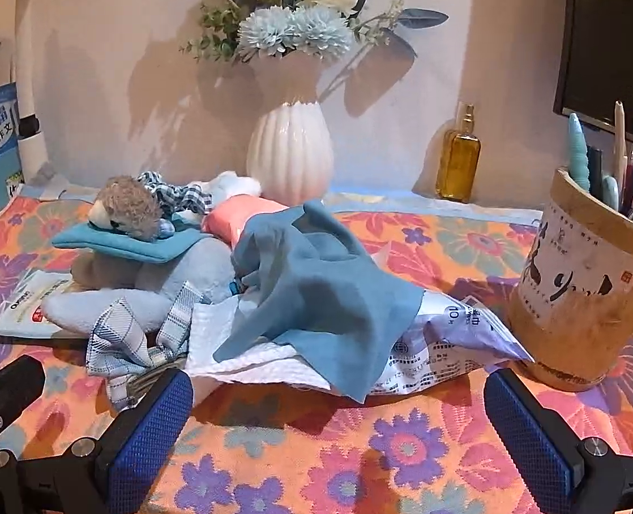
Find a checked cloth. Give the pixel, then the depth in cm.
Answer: (128, 335), 14.1 cm
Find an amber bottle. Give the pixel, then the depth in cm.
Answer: (460, 159), 40.7 cm
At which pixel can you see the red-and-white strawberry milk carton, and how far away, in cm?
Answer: not in frame
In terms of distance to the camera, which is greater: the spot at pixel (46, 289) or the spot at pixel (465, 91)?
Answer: the spot at pixel (465, 91)
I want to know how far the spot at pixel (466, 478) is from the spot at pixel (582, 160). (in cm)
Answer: 19.0 cm
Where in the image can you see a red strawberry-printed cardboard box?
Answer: not visible
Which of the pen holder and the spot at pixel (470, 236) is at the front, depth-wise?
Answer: the pen holder
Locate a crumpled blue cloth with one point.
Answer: (321, 289)
